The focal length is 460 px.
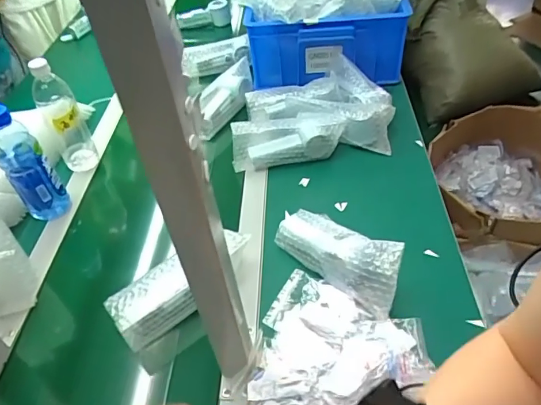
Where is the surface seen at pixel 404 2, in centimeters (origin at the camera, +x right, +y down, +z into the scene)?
(26.8, -40.0, 91.6)

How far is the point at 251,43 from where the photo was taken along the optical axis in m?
0.974

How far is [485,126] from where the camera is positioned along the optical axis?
144.2cm

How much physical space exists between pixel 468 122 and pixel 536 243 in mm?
443

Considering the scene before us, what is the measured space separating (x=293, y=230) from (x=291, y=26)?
1.454ft

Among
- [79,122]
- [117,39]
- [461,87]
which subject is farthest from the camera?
[461,87]

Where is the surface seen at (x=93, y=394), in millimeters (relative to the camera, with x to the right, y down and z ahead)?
(-305, 332, 790)

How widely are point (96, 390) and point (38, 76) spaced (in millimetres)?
548

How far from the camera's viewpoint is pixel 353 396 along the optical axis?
0.490m

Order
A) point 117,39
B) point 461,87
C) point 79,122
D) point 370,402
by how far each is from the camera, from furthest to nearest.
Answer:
point 461,87
point 79,122
point 370,402
point 117,39

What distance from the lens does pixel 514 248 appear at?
46.59 inches

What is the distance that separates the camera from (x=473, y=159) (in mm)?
1507

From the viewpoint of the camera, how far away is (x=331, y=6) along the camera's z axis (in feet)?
3.050

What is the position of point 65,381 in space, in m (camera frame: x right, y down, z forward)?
(-0.341, 0.299, 0.762)

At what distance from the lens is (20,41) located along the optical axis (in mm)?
1367

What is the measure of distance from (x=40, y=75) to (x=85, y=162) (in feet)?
0.642

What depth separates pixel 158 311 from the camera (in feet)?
1.978

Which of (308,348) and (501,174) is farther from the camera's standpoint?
(501,174)

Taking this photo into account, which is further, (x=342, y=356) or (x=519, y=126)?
(x=519, y=126)

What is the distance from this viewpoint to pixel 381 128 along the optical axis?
84.4cm

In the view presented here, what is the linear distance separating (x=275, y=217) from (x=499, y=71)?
1681mm

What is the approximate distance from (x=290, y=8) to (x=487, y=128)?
871 millimetres

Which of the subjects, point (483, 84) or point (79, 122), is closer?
point (79, 122)
